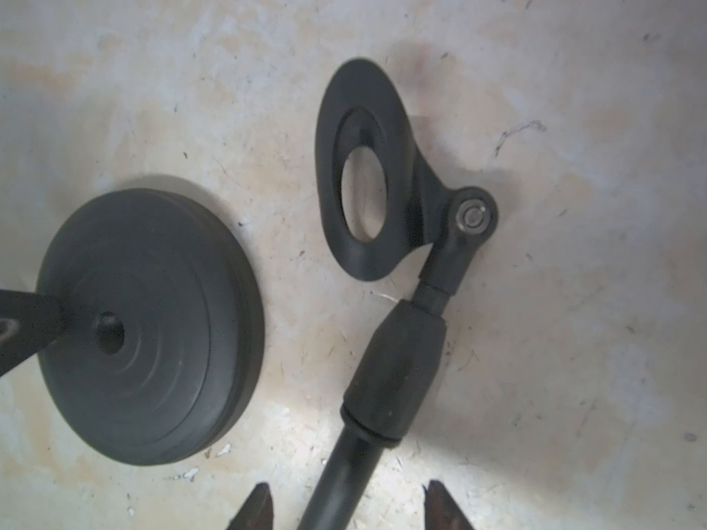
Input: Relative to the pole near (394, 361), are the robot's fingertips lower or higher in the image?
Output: lower
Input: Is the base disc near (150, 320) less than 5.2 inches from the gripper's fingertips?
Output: yes
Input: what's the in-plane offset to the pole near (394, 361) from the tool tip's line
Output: 0.5 inches to the right / 0.8 inches up
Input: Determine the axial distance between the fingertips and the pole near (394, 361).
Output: 1.1 inches
